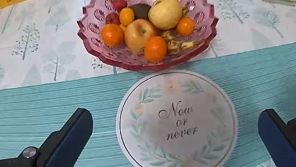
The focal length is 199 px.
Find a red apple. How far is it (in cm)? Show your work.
Location: (140, 35)
Edges: (127, 47), (148, 21)
Apparent span = √((148 - 127)² + (47 - 21)²) = 33 px
Real span ≈ 6.3 cm
Depth = focal length · real span / apparent span = 199 · 6.3 / 33 = 38.0 cm
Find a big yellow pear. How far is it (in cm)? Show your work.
Location: (165, 11)
Edges: (154, 2), (179, 21)
Apparent span = √((179 - 154)² + (21 - 2)²) = 31 px
Real span ≈ 6.0 cm
Depth = focal length · real span / apparent span = 199 · 6.0 / 31 = 38.5 cm
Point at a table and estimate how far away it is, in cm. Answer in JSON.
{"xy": [13, 35], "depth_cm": 41.2}
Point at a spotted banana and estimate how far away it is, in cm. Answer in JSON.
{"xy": [181, 43], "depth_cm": 35.0}
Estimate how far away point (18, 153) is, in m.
0.239
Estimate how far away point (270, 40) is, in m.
0.453
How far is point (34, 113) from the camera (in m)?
0.294
